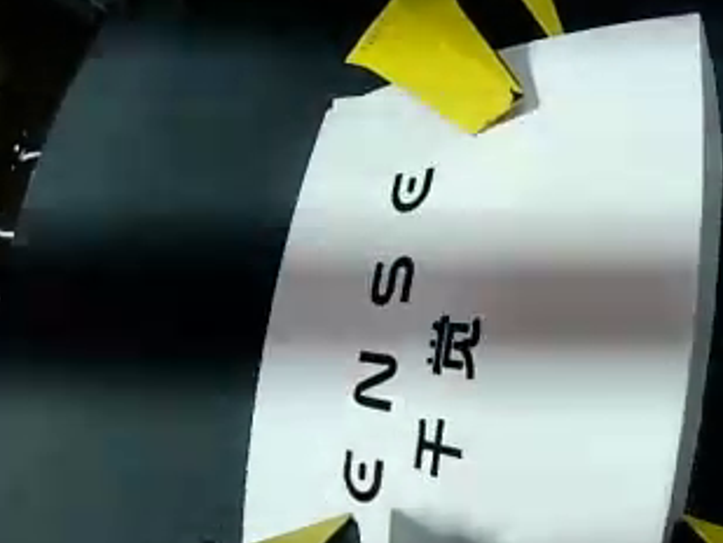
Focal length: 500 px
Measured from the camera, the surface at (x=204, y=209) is 268 millimetres away.
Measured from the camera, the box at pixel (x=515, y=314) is 100 millimetres away.
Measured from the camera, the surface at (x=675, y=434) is 69 millimetres away.
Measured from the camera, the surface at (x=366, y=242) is 145 millimetres away.
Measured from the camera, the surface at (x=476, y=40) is 104 millimetres away.
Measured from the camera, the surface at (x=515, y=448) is 91 millimetres away.
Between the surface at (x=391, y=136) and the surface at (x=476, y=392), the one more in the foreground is the surface at (x=476, y=392).
